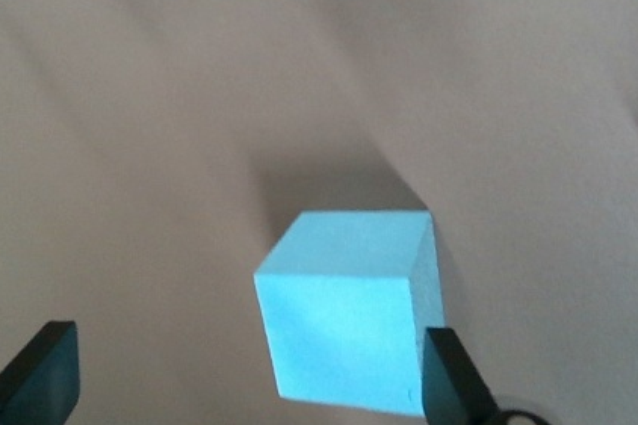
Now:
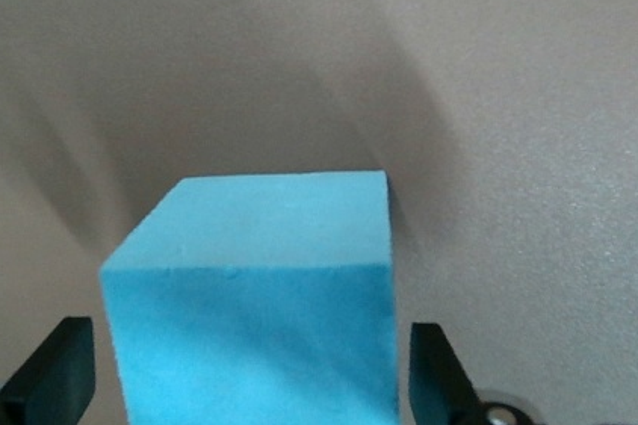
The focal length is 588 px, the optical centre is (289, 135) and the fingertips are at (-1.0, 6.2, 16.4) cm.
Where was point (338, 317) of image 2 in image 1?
[382, 311]
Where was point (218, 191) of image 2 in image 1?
[324, 223]
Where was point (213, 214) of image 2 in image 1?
[317, 241]
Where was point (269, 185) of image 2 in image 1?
[355, 220]
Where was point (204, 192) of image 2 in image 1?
[315, 224]
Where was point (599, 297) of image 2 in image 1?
[593, 298]
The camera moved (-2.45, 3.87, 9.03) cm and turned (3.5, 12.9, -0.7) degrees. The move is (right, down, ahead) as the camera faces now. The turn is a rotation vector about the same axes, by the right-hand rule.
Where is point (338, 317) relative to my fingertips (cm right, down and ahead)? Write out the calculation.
Same point in image 1: (382, 311)
Lens distortion: small
Without the rotation = (382, 311) rotated by (-3.5, -12.9, 0.7) degrees = (247, 349)
Parallax in x = 247 - 338 = -91 px
Pixels from centre = 247 - 289 = -42 px
Depth = (focal length × move right - pixels from centre × move ahead) / parallax = (588 × (-2.45) - (-42) × 9.03) / (-91) = (-1440.6 - (-379.26)) / (-91) = -1061.34 / (-91) = 11.7 cm
Right of the camera = (x - centre x) × depth / focal length = (338 - 289) × 11.7 / 588 = 1.0 cm
Down from the camera = (y - centre y) × depth / focal length = (317 - 135) × 11.7 / 588 = 3.6 cm
Offset = (right, down, depth) - fingertips = (1.0, 3.6, 11.7) - (-1.0, 6.2, 16.4) = (2.0, -2.6, -4.7) cm
If I closed now, would that point be between the fingertips? no
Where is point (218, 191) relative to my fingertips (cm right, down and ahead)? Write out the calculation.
Same point in image 1: (324, 223)
Lens distortion: small
Without the rotation = (324, 223) rotated by (-3.5, -12.9, 0.7) degrees = (189, 261)
Parallax in y = 261 - 191 = 70 px
Pixels from centre = 261 - 135 = 126 px
Depth = (focal length × move down - pixels from centre × move ahead) / parallax = (588 × 3.87 - 126 × 9.03) / 70 = (2275.56 - 1137.78) / 70 = 1137.78 / 70 = 16.3 cm
Right of the camera = (x - centre x) × depth / focal length = (218 - 289) × 16.3 / 588 = -2.0 cm
Down from the camera = (y - centre y) × depth / focal length = (191 - 135) × 16.3 / 588 = 1.6 cm
Offset = (right, down, depth) - fingertips = (-2.0, 1.6, 16.3) - (-1.0, 6.2, 16.4) = (-1.0, -4.6, -0.1) cm
If I closed now, would that point be between the fingertips? no
